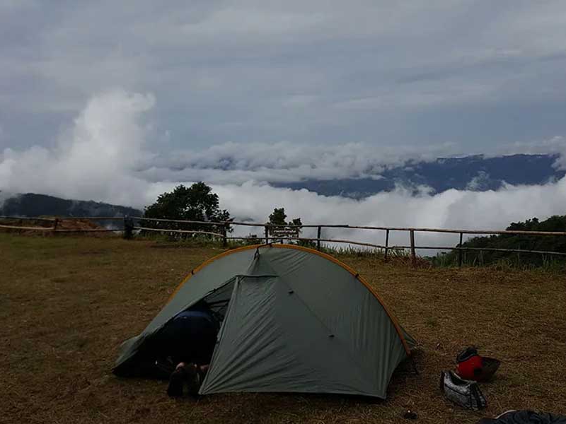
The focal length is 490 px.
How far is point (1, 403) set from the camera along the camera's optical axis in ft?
15.6

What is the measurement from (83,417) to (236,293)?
6.02 ft

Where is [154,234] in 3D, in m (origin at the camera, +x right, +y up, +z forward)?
(-5.02, -0.87, 19.09)

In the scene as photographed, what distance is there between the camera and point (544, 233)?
10617mm

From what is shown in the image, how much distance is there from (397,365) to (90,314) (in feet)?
16.6

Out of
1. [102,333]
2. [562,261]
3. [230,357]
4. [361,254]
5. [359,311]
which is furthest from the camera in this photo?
[361,254]

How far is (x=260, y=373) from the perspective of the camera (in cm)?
464

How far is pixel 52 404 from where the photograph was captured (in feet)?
15.6

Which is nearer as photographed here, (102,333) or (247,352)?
(247,352)

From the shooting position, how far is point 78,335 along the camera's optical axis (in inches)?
271

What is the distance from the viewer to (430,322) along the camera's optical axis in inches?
298

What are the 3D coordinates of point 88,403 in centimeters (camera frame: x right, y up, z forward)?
(-191, -188, 476)

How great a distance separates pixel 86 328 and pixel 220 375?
11.5ft

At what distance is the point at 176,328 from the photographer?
534 centimetres

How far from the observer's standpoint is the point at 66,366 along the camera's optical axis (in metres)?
5.74

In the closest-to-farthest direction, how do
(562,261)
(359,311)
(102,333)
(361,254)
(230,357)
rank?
(230,357) → (359,311) → (102,333) → (562,261) → (361,254)

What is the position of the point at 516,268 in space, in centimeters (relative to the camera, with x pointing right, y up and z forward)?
(538, -130, 1146)

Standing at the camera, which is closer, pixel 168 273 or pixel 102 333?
pixel 102 333

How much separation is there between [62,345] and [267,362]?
3.29m

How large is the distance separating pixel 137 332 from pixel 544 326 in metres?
5.99

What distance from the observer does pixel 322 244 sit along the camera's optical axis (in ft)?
50.4

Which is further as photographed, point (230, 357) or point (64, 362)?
point (64, 362)

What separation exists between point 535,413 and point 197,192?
82.7 feet
